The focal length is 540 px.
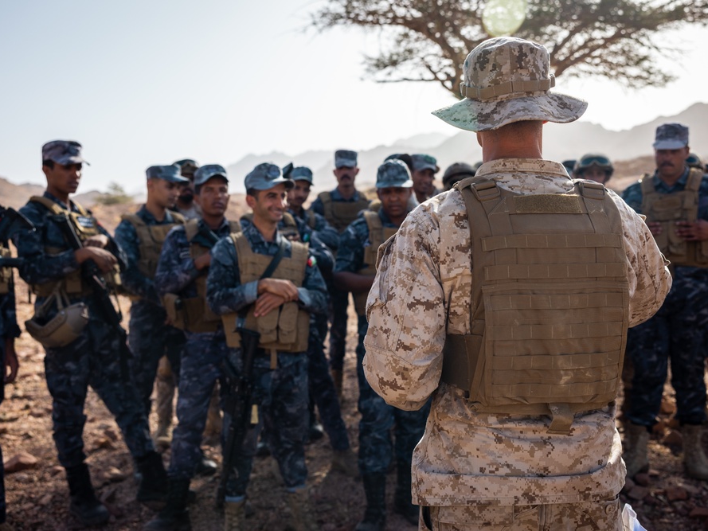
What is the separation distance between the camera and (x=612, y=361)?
1764mm

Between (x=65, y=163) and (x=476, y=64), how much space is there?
10.3 ft

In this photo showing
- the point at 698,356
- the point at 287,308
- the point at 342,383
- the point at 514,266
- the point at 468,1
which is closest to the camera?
the point at 514,266

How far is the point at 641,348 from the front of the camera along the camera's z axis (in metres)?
4.05

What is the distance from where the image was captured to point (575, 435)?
1789mm

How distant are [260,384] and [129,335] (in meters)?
1.77

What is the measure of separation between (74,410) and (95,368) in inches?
12.6

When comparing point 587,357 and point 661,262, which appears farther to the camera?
point 661,262

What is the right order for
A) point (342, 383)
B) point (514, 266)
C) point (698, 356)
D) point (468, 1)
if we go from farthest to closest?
point (468, 1), point (342, 383), point (698, 356), point (514, 266)

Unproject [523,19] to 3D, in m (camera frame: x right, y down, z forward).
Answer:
(3.54, -5.12, 11.22)

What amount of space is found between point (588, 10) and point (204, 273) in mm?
10716

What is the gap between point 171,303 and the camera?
3.90m

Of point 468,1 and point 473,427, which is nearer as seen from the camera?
point 473,427

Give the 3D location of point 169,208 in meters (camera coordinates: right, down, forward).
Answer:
(-1.83, -0.56, 5.45)

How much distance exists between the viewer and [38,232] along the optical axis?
377 cm

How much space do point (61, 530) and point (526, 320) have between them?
3627 mm

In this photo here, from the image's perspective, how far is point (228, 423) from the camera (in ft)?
11.2

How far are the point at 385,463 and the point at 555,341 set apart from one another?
2.18 metres

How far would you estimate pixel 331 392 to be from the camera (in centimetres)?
437

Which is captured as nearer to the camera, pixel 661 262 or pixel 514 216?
pixel 514 216

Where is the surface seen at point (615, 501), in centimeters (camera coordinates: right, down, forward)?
(90, 81, 184)

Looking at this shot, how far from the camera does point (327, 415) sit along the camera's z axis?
434 centimetres

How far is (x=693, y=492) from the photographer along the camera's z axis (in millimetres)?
3762
